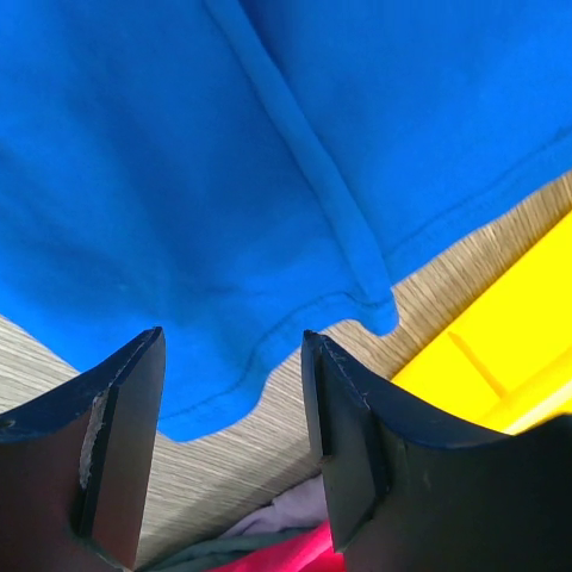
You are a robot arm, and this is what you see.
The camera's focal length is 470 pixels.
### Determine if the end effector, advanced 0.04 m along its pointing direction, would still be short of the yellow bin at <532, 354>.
No

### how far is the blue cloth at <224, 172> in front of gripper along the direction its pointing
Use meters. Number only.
0.04

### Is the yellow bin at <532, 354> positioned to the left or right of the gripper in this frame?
right

